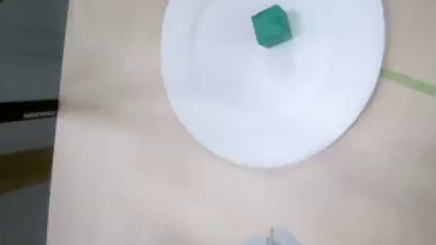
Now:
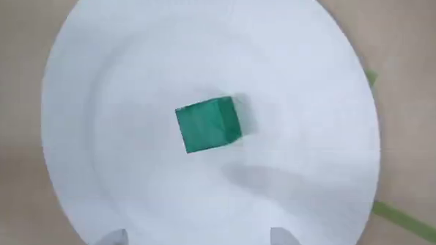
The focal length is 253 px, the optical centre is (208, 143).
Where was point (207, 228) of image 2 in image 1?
[243, 126]
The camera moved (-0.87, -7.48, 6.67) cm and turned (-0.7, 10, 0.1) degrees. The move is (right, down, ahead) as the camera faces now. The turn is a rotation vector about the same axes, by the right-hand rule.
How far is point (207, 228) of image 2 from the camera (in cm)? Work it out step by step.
In image 1: (243, 126)
Lens distortion: small
With the camera's turn undone = (243, 126) rotated by (0.7, -10, -0.1) degrees = (199, 123)
Shift in y = 123 − 228 = -105 px
Pixels from centre = 123 − 143 = -20 px
Depth = (focal length × move down − pixels from centre × move ahead) ÷ shift = (253 × (-7.48) − (-20) × 6.67) ÷ (-105) = (-1892.44 − (-133.4)) ÷ (-105) = -1759.04 ÷ (-105) = 16.8 cm
